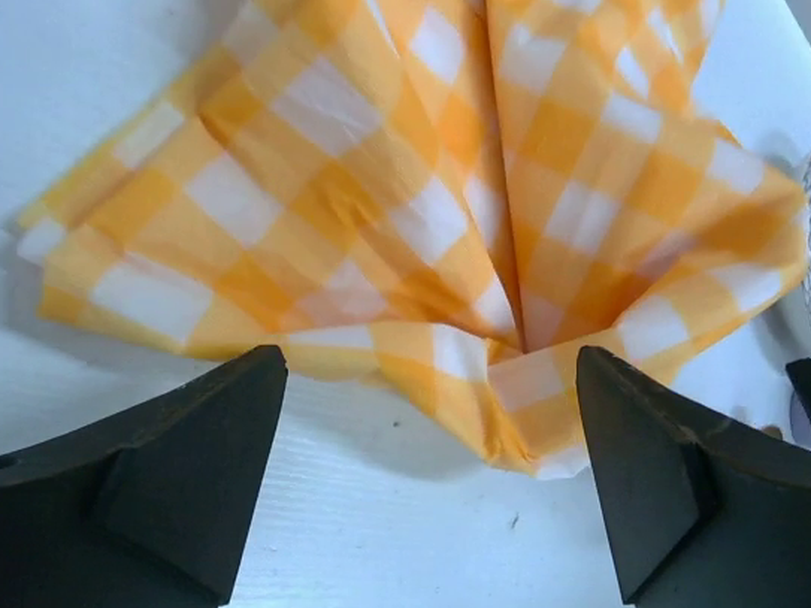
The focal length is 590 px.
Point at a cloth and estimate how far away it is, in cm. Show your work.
Location: (438, 174)
Opposite edges: (36, 202), (802, 202)
Span in the image = 802 − 36 = 766 px
Physical span ≈ 27.7 cm
Depth = focal length × physical span / span in the image = 590 × 27.7 / 766 = 21.3 cm
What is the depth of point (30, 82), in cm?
14.8
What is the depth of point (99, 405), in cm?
15.8
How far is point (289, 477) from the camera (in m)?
0.195
